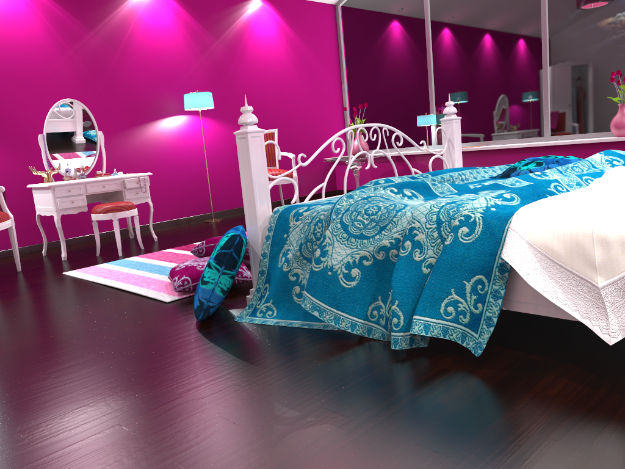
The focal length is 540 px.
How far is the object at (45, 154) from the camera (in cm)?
447.8
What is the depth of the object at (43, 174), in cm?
439.0
